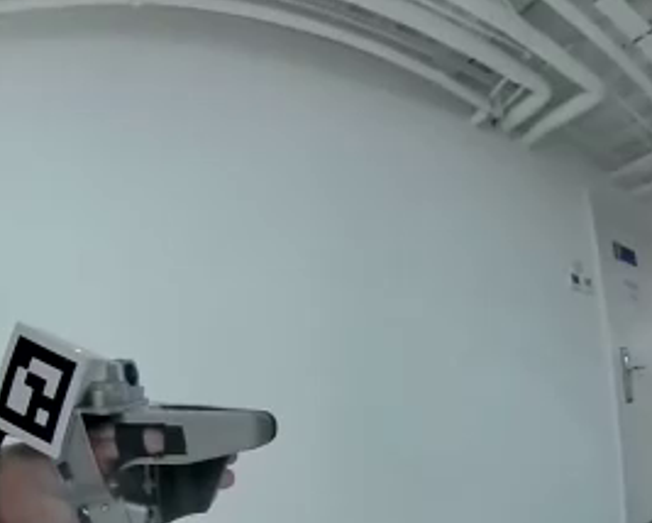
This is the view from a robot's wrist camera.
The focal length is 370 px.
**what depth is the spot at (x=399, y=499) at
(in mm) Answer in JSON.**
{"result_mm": 1011}

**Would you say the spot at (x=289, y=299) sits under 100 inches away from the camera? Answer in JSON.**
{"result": true}

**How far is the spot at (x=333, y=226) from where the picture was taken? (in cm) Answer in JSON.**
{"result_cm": 134.3}

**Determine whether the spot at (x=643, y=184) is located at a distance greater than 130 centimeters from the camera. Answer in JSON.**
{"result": true}

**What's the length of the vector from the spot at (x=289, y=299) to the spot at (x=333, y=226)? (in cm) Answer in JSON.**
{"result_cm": 29.9}

